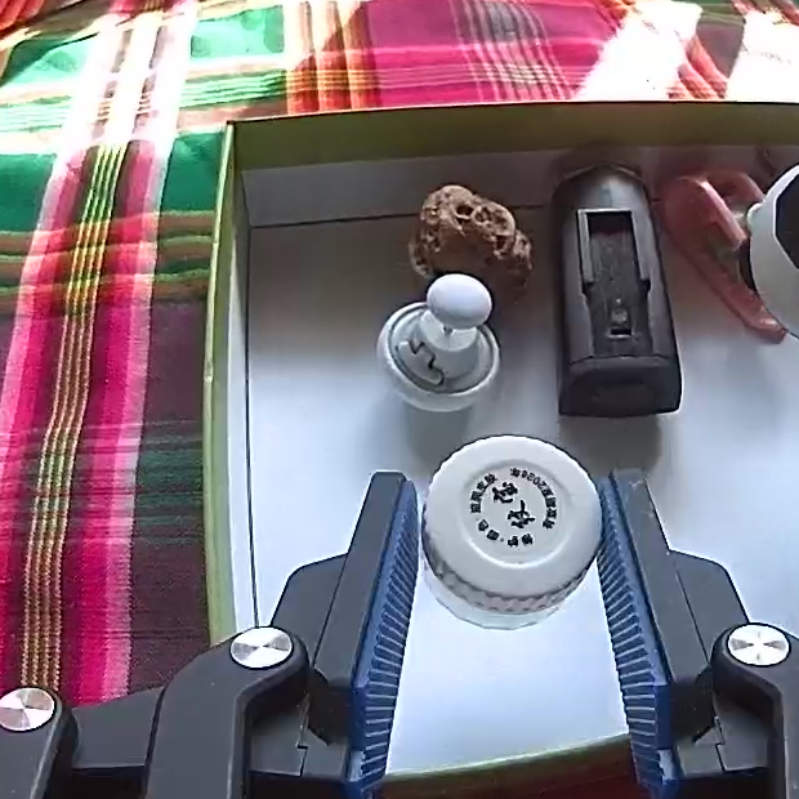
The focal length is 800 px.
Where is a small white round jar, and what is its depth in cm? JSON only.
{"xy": [508, 541], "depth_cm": 10.9}
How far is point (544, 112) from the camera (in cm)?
19.6
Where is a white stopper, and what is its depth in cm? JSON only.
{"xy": [438, 346], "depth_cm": 15.8}
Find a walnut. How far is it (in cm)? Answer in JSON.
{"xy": [467, 231], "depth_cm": 17.1}
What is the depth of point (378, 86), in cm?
25.1
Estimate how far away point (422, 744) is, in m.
0.124
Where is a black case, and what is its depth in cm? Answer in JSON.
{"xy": [612, 304], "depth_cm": 17.1}
